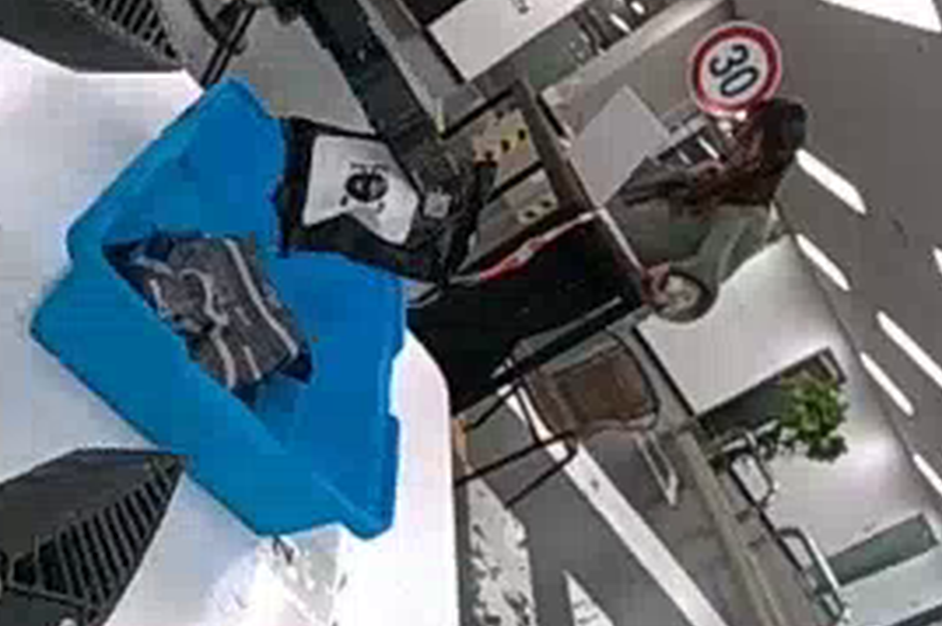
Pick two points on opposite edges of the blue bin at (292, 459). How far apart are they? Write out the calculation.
Real size ≈ 24.0 cm
Opposite edges: (112, 184), (395, 466)
Apparent size = √((395 - 112)² + (466 - 184)²) = 400 px
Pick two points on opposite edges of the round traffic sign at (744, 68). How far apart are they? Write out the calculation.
Real size ≈ 40.5 cm
Opposite edges: (691, 68), (779, 68)
Apparent size = 779 - 691 = 88 px
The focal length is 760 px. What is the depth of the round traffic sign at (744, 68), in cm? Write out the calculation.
Distance from the camera = focal length · real size / apparent size = 760 · 40.5 / 88 = 349.8 cm
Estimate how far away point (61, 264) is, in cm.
43.5
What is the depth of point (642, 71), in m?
6.401
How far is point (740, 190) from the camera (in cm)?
210.8
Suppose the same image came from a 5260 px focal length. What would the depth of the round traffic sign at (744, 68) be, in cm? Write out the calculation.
Distance from the camera = focal length · real size / apparent size = 5260 · 40.5 / 88 = 2420.8 cm
